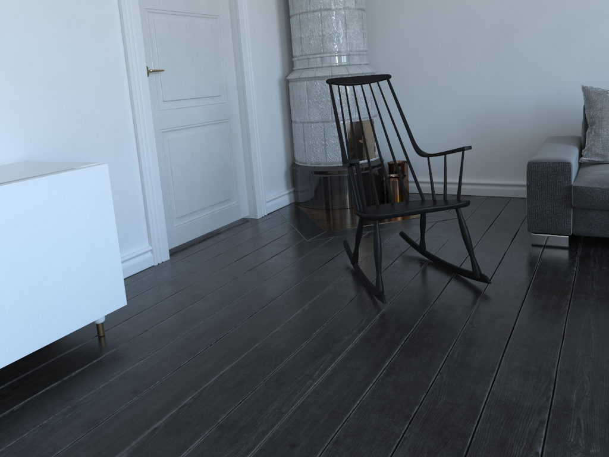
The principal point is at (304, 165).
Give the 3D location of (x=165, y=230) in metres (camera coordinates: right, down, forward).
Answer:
(-0.83, 0.39, 3.14)

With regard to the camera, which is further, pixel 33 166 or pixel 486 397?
pixel 33 166

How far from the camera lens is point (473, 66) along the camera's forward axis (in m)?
4.01

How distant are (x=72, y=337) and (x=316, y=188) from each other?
2.21 metres

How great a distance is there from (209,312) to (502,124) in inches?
106

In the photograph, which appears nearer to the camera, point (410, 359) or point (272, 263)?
point (410, 359)

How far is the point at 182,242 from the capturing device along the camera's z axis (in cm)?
338

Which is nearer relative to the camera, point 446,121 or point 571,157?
point 571,157

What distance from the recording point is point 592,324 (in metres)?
2.01

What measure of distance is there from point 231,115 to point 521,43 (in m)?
2.17

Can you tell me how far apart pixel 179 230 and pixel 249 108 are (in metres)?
1.04

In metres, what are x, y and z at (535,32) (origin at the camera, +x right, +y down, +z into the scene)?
(1.65, -0.96, 3.75)

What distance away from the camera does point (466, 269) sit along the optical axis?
2.51m

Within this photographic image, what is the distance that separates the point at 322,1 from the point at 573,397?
10.1 feet

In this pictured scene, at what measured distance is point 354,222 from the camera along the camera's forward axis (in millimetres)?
3656

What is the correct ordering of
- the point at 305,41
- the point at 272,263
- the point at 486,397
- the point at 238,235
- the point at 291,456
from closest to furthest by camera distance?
the point at 291,456 < the point at 486,397 < the point at 272,263 < the point at 238,235 < the point at 305,41

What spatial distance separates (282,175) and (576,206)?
223 centimetres

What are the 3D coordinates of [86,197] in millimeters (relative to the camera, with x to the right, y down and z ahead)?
(-854, 122, 2051)

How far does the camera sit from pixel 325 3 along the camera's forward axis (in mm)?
3882

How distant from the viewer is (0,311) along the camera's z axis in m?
1.77

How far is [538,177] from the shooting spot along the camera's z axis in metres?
2.82

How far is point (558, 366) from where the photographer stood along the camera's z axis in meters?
1.75

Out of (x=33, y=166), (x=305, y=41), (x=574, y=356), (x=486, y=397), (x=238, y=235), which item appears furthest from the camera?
(x=33, y=166)
